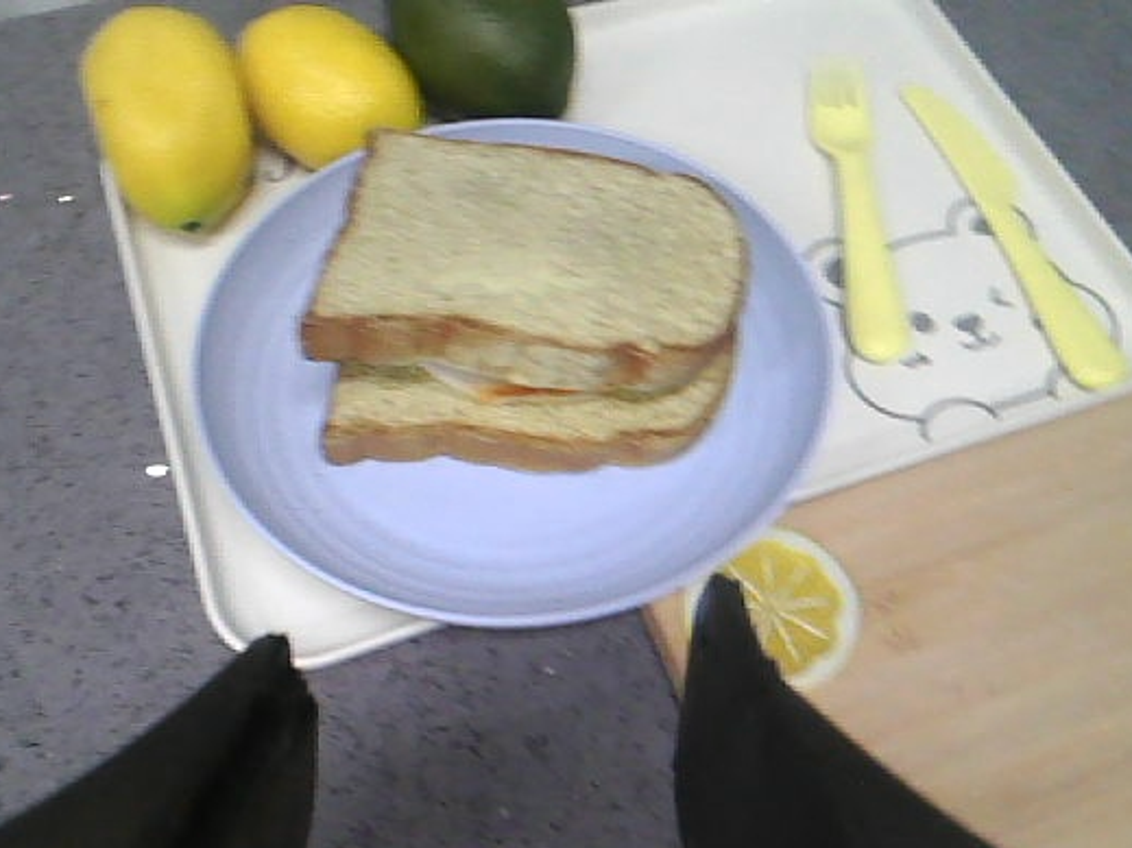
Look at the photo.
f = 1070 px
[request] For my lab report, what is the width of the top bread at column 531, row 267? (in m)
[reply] 0.137
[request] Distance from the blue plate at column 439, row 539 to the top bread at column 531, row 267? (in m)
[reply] 0.101
